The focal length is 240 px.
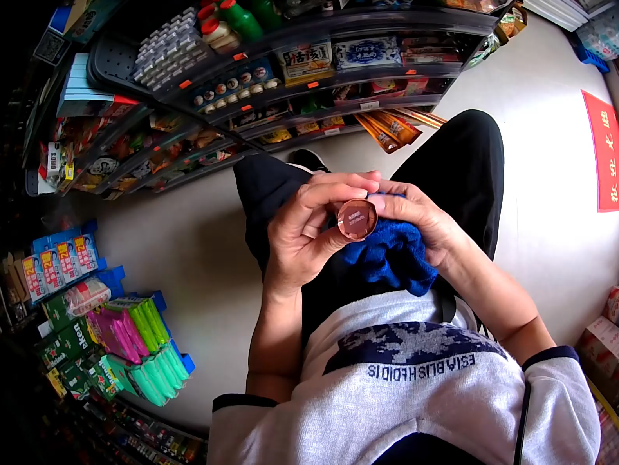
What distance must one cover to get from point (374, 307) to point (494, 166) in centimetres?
32.0

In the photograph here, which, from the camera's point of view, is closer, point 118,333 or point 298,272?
point 298,272

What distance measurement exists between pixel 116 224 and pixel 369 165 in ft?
5.26

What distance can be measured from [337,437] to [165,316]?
1.49 meters

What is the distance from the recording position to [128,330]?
93.2 cm

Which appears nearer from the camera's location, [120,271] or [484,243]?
[484,243]

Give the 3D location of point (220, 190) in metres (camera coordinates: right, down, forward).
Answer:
(-0.424, -0.201, 1.084)

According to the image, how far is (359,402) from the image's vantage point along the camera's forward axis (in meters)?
0.15

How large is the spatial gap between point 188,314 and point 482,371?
1437 millimetres

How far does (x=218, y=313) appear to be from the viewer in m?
1.20

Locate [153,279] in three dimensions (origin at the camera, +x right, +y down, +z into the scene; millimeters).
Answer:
(-971, 270, 1245)

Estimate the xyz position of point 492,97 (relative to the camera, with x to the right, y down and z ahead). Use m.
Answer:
(0.842, -0.675, 0.767)

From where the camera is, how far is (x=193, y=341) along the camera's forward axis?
4.094 feet

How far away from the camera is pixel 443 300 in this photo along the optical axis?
26.8 centimetres

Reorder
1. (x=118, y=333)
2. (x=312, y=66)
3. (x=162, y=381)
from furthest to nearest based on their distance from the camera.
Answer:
(x=162, y=381), (x=118, y=333), (x=312, y=66)

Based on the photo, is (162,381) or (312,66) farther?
(162,381)

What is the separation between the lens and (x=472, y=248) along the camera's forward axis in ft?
0.71

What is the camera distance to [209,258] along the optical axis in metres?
1.16

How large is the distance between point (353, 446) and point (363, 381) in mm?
58

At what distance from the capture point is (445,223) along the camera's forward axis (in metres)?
0.21

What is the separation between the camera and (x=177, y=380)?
1.09 metres

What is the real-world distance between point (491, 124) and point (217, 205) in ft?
3.62

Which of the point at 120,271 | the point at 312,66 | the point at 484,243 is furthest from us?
the point at 120,271
